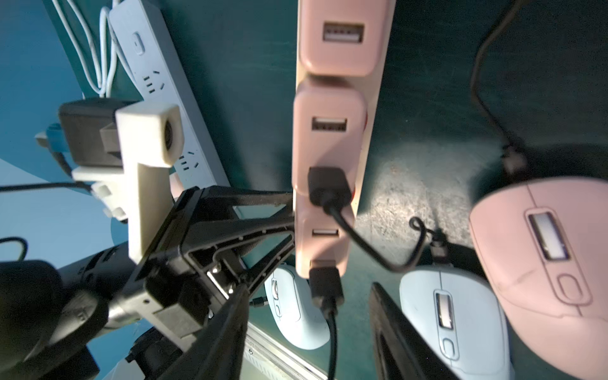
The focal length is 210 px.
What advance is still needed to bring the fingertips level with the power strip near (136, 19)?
19.4 cm
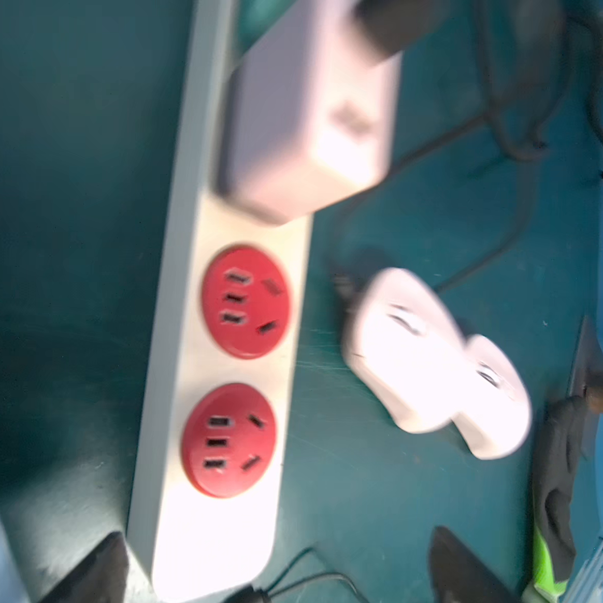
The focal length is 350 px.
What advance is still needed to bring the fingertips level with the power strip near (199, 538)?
0.9 cm
